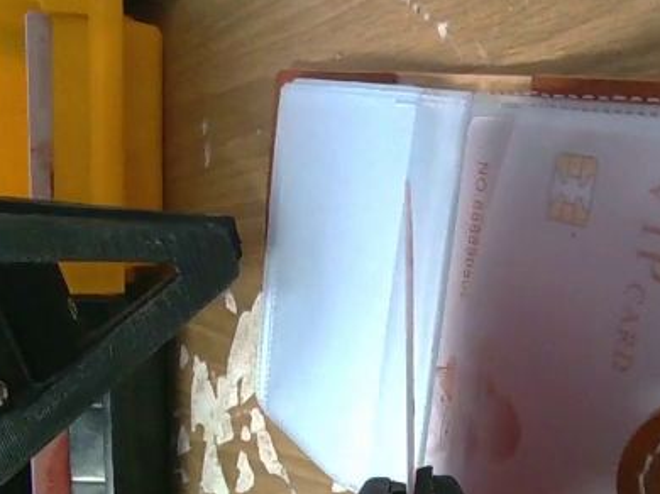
Prompt: distance from camera to the surface at column 139, row 391? Use centimeters. Number only.
Response: 28.1

Prompt: distance from camera to the surface at column 439, row 148? Use centimeters. Number only.
Response: 13.1

Prompt: distance from camera to the surface at column 574, row 427? Use centimeters. Number only.
Response: 10.3

Prompt: distance from camera to the surface at column 317, row 285? Use centimeters. Number only.
Response: 16.9

Prompt: distance from camera to the surface at column 148, row 16? Use centimeters. Number only.
Response: 31.4

